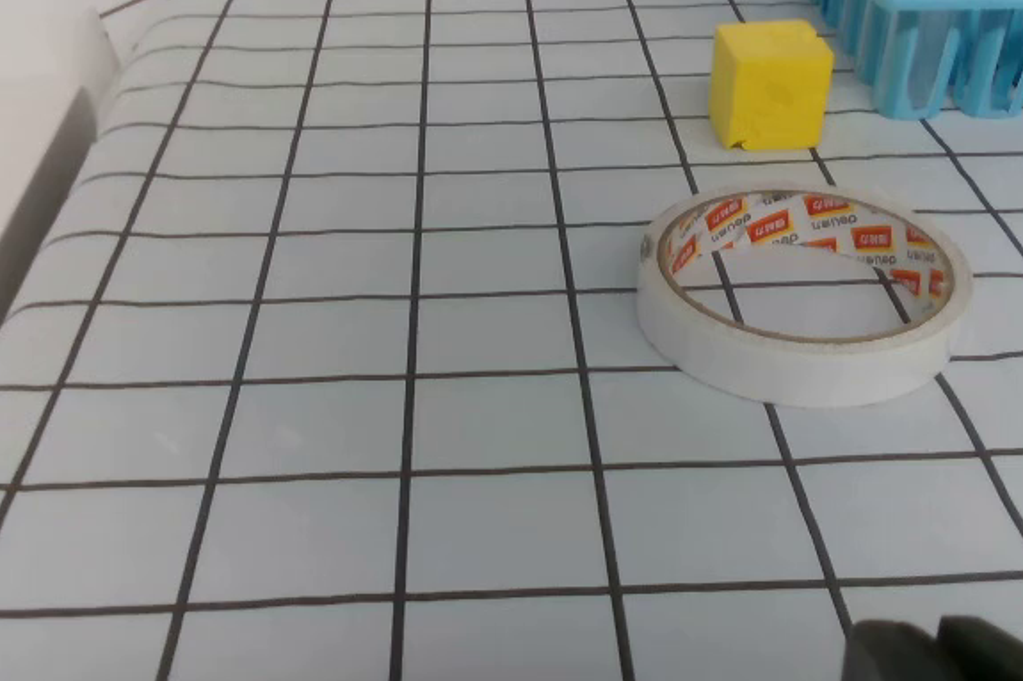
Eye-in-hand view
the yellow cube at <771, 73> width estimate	1.8 inches.
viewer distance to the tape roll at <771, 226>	14.4 inches.
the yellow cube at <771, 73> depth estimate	15.9 inches.
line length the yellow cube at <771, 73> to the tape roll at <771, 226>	2.9 inches.
